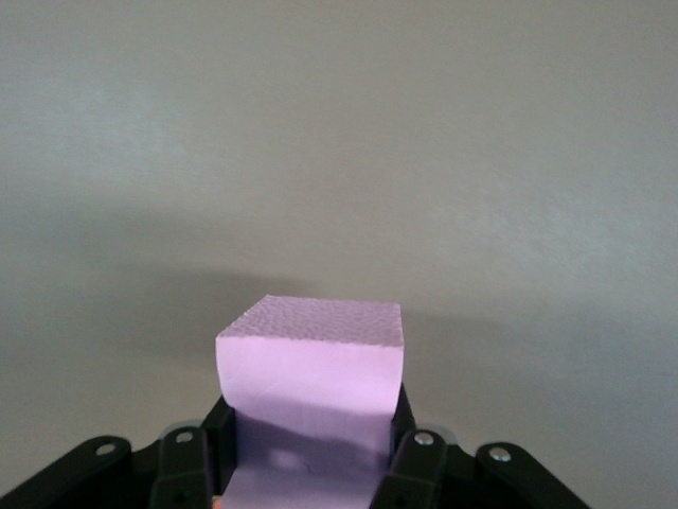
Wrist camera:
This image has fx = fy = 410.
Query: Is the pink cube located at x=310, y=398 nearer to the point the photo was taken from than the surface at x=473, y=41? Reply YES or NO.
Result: YES
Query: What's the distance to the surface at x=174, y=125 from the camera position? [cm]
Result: about 28.8 cm
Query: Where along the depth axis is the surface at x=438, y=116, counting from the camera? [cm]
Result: about 28.7 cm
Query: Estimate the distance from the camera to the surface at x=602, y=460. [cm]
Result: about 30.9 cm
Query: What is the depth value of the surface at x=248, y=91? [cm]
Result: about 28.6 cm
